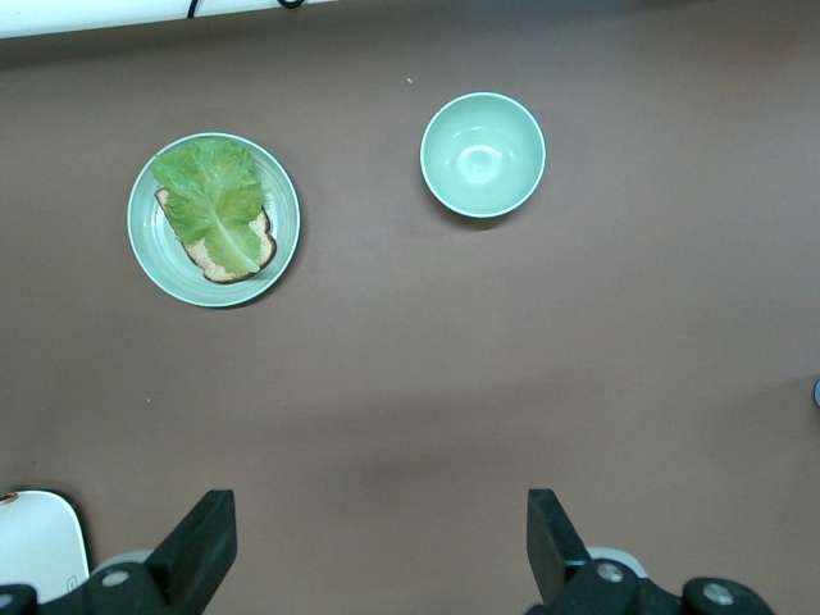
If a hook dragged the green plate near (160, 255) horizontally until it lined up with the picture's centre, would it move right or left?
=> right
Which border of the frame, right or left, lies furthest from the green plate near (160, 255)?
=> right
